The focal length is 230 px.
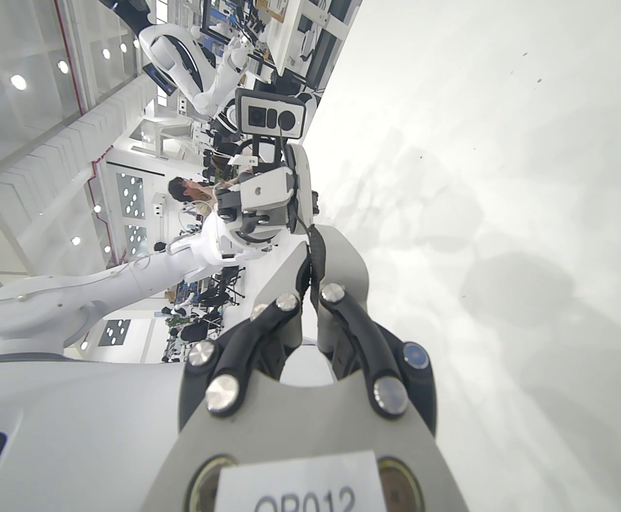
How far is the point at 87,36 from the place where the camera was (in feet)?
12.36

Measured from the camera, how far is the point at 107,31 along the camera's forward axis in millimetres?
4092

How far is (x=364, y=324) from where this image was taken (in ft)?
0.24

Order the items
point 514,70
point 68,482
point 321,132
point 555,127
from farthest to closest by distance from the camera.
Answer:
point 321,132 > point 68,482 > point 514,70 > point 555,127

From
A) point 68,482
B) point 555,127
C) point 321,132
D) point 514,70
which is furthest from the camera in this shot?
point 321,132

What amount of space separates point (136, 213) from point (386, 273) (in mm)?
6460

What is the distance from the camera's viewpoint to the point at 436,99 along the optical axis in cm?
22.1

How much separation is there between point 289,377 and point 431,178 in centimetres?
40.8

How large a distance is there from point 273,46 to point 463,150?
5.862 ft

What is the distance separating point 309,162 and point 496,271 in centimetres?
39.7

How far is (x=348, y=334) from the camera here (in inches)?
2.89

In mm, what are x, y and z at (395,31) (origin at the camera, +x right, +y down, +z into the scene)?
(106, -281, 288)

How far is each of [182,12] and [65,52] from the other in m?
2.10

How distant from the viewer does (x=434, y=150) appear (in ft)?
0.71

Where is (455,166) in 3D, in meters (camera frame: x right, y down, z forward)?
(0.127, -0.071, 0.197)

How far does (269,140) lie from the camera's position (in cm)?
23.2

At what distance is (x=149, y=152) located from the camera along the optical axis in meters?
5.00

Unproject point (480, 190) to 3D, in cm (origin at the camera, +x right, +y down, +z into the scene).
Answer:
(13.4, -4.4, 17.7)

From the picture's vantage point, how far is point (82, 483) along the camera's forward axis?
0.716 feet

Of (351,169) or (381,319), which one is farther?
(351,169)

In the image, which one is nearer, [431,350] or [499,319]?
[499,319]

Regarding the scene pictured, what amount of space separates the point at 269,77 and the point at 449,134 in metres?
3.22

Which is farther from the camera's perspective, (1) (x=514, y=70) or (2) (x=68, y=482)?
(2) (x=68, y=482)
